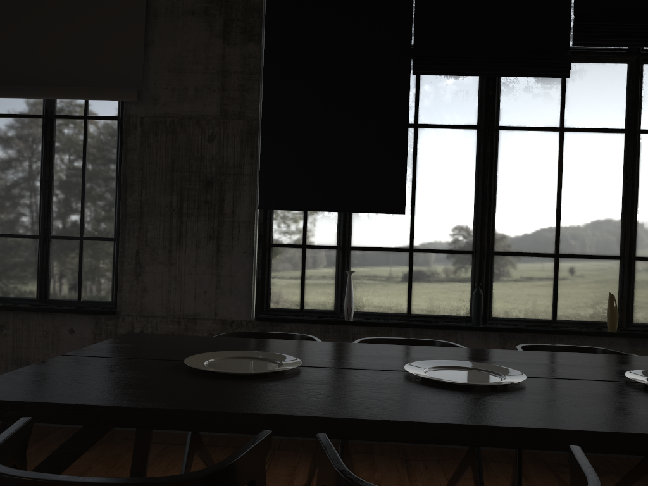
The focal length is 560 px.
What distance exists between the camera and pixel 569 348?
3699 mm

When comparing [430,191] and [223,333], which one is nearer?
[223,333]

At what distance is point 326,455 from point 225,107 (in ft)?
12.2

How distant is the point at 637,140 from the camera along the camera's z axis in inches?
179

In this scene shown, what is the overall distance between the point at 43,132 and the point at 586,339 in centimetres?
485

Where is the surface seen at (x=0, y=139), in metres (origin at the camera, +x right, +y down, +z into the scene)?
(-2.80, -1.05, 4.85)

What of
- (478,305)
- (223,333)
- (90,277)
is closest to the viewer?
(223,333)

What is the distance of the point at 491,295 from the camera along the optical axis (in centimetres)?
463

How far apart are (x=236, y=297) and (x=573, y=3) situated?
12.0 ft

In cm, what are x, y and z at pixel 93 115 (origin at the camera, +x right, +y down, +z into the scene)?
(-198, -125, 481)

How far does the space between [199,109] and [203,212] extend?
0.86 meters

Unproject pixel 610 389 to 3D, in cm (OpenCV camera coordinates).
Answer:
(120, 54, 235)

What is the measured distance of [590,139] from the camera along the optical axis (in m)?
4.59

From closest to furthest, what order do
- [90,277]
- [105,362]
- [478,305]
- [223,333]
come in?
[105,362] → [223,333] → [478,305] → [90,277]

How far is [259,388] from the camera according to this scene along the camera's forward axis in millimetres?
2127

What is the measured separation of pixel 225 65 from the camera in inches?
183

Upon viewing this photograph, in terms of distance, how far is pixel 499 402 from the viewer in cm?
206

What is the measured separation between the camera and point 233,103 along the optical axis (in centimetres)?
464

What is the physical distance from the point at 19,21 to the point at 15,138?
0.97 meters

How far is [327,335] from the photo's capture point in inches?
181

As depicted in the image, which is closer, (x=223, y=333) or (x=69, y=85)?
(x=223, y=333)

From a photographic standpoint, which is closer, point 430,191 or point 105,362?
point 105,362

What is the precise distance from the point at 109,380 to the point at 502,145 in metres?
3.66
